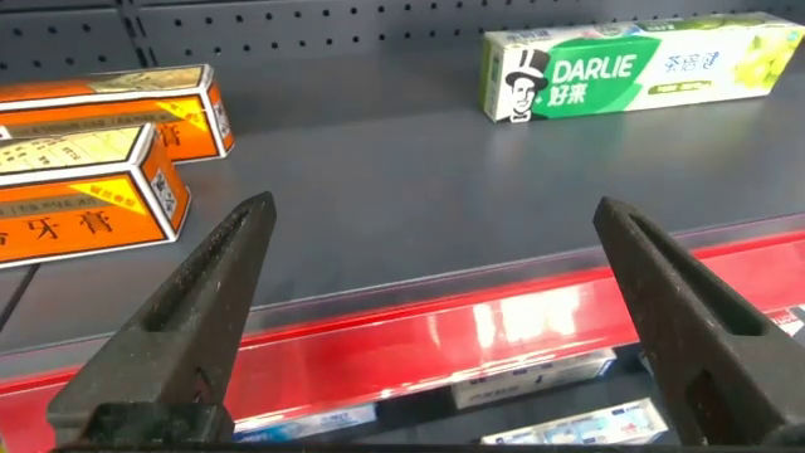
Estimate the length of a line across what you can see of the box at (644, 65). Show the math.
Real size ≈ 23.3 cm
Endpoints: (481, 78), (790, 55)
Apparent size = √((790 - 481)² + (78 - 55)²) = 310 px
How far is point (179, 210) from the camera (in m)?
0.22
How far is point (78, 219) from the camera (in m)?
0.19
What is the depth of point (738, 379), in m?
0.07
